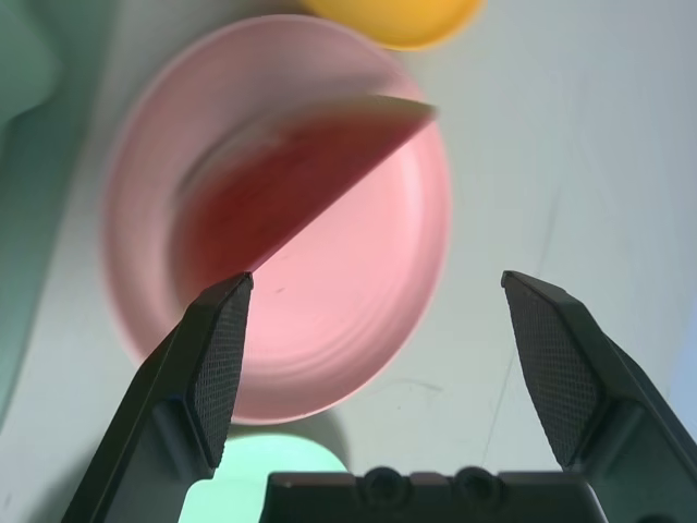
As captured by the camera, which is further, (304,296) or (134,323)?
(304,296)

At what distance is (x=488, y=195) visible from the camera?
1.011ft

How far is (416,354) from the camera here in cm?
29.3

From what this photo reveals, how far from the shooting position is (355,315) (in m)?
0.249

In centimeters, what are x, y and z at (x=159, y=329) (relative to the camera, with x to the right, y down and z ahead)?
(-8.3, 3.1, 19.4)

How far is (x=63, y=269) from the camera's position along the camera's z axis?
0.167 m

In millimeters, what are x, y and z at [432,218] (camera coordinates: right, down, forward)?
(55, -26, 260)

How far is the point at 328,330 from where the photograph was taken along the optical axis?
24.2 centimetres

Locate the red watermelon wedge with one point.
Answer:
[286,180]

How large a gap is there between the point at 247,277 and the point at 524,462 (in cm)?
39.8

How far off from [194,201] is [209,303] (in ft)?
0.337

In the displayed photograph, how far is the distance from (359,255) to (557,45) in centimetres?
23.5

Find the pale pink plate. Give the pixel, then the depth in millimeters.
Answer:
(358,317), 250 millimeters

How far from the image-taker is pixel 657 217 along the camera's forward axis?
480mm

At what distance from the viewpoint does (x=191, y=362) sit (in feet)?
0.277

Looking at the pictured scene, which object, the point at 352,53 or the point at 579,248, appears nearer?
the point at 352,53

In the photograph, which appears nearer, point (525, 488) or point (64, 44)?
point (525, 488)

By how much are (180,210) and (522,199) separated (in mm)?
257

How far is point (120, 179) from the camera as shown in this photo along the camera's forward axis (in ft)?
0.569
